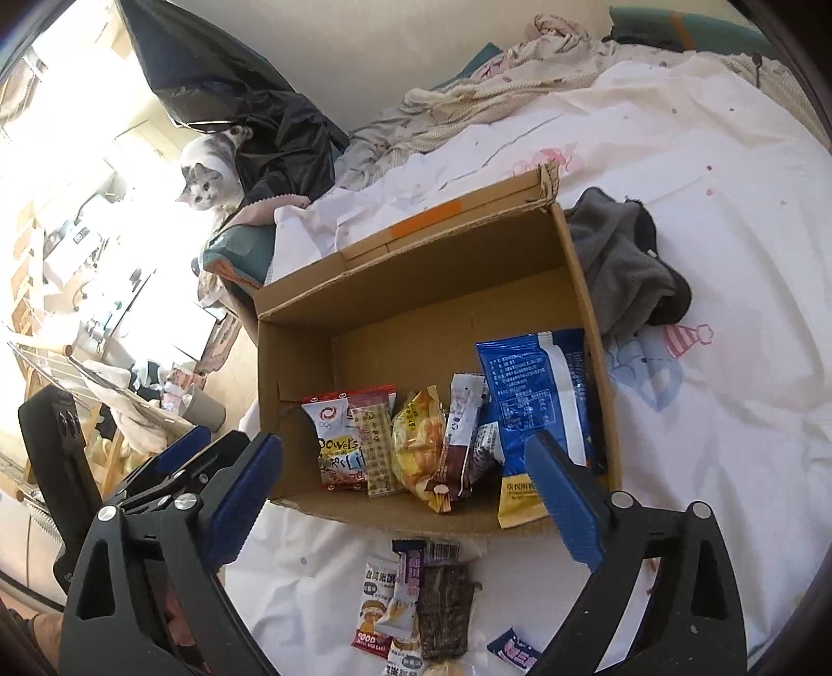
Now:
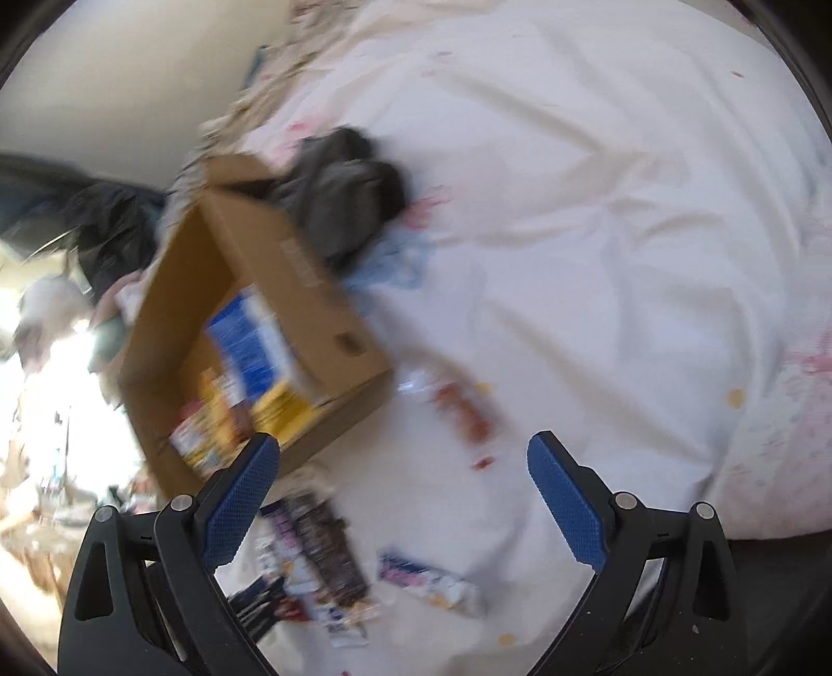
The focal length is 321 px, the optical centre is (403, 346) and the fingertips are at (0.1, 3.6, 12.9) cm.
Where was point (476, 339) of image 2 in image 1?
[695, 490]
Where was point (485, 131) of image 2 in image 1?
[750, 294]
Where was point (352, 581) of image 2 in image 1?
[456, 642]
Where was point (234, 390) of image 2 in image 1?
[458, 428]
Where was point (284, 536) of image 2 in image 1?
[409, 581]
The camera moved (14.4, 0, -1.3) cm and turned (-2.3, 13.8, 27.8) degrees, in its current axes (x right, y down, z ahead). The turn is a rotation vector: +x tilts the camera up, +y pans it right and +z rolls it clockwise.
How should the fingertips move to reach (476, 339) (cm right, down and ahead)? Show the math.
In image 1: (695, 490)
Lens distortion: too large to triangulate
Estimated depth: about 19.9 cm
Right of the camera = (x - centre x) * depth / focal length = (476 - 403) * 19.9 / 321 = 4.5 cm
Down from the camera = (y - centre y) * depth / focal length = (339 - 346) * 19.9 / 321 = -0.4 cm
Offset = (right, down, depth) - fingertips = (4.5, -0.4, 19.9) - (0.1, 3.6, 12.9) = (4.4, -4.0, 7.0) cm
Would closing now pinch that exact spot? no
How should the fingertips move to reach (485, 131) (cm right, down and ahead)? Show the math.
In image 1: (750, 294)
Lens distortion: too large to triangulate
Estimated depth: about 22.5 cm
Right of the camera: about 7.1 cm
Down from the camera: about -18.5 cm
Offset = (right, down, depth) - fingertips = (7.1, -18.5, 22.5) - (0.1, 3.6, 12.9) = (7.0, -22.1, 9.6) cm
Would closing now pinch that exact spot? no
